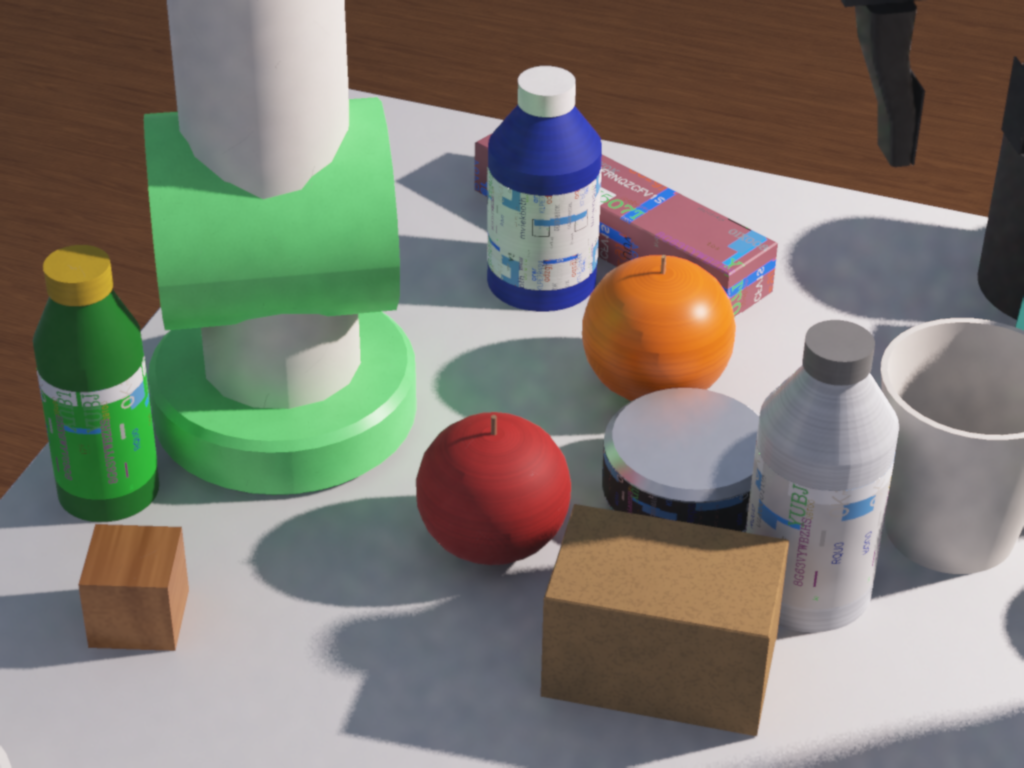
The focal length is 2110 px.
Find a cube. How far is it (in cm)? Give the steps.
Pixel: (134, 587)
Edge pixels: (131, 648), (135, 525)
Apparent size = √((135 − 131)² + (648 − 525)²) = 123 px
Actual size ≈ 5.6 cm
Depth = focal length × actual size ÷ apparent size = 2110 × 5.6 ÷ 123 = 96.1 cm
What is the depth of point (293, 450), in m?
1.022
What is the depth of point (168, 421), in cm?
104.2
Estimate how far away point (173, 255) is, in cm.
96.3
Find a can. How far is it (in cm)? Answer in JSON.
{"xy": [682, 458], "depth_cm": 101.5}
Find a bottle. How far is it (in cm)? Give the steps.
Pixel: (94, 390)
Edge pixels: (40, 391), (146, 375)
Apparent size = √((146 − 40)² + (391 − 375)²) = 107 px
Actual size ≈ 4.9 cm
Depth = focal length × actual size ÷ apparent size = 2110 × 4.9 ÷ 107 = 96.6 cm
